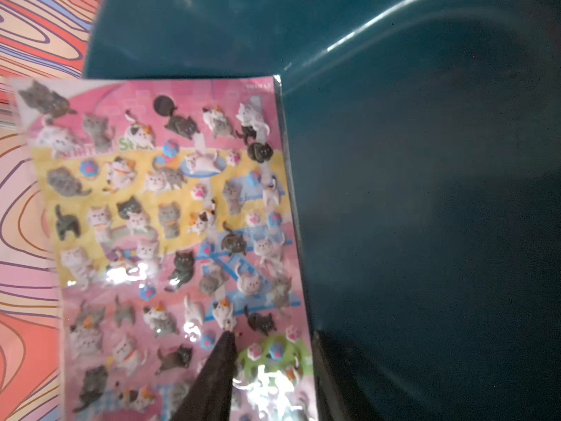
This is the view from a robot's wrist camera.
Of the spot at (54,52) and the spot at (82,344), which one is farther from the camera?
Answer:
spot at (54,52)
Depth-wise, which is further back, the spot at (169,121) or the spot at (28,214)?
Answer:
spot at (28,214)
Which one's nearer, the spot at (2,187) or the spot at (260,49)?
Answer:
spot at (260,49)
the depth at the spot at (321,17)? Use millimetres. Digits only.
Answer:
92
